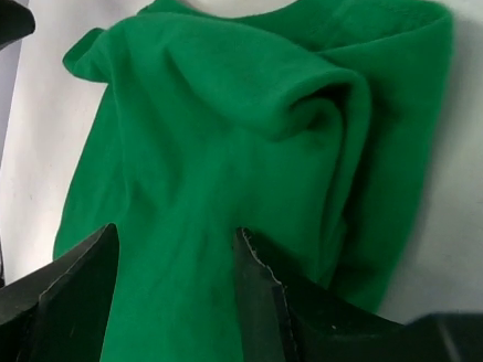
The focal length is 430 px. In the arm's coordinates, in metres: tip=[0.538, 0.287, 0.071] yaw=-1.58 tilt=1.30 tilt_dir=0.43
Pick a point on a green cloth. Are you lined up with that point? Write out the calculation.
Green cloth: pixel (280, 124)
Spot straight below the gripper: (227, 237)
Offset right in the image ≈ 0.048 m
Offset up in the image ≈ 0.027 m
Image right, in the arm's axes = (cos(yaw), sin(yaw)) = (cos(-1.58), sin(-1.58)) = (-0.009, -1.000)
Image up, in the arm's axes = (-sin(yaw), cos(yaw)) = (1.000, -0.009)
Move = offset right × image right + offset up × image up = 0.048 × (-0.009, -1.000) + 0.027 × (1.000, -0.009) = (0.027, -0.048) m
New position = tip + move = (0.538, 0.287) + (0.027, -0.048) = (0.565, 0.239) m
Distance to move = √(0.027² + (-0.048)²) = 0.055 m
Lined up (within 0.02 m)? 0.055 ≥ 0.02, so no
